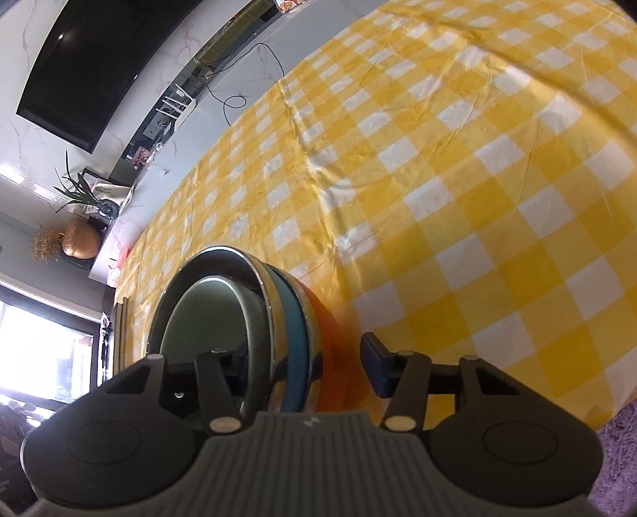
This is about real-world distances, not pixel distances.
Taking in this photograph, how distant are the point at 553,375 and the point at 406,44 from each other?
352 millimetres

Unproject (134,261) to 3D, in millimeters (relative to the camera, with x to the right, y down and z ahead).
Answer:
(-406, -14, 591)

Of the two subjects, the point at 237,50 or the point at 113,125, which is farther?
the point at 113,125

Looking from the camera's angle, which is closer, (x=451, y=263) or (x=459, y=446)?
(x=459, y=446)

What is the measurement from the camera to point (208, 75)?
1.304 meters

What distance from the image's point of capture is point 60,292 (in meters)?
1.793

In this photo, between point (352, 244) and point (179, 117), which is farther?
point (179, 117)

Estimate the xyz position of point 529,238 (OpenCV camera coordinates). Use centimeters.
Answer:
(12.2, -1.7, 13.6)

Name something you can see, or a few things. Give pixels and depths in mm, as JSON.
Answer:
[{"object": "TV", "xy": [99, 59], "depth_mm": 940}]

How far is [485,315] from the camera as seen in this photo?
0.463 feet

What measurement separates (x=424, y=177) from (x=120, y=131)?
190.6 centimetres

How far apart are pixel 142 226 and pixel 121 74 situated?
0.990 m

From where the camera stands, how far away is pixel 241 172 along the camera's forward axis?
0.378 metres

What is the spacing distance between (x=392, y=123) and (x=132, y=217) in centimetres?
189.0

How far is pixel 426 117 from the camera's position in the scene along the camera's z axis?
21.2 centimetres

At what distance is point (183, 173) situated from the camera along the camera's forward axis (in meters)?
1.522

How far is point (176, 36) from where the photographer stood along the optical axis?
107.3cm

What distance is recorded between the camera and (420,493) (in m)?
0.036
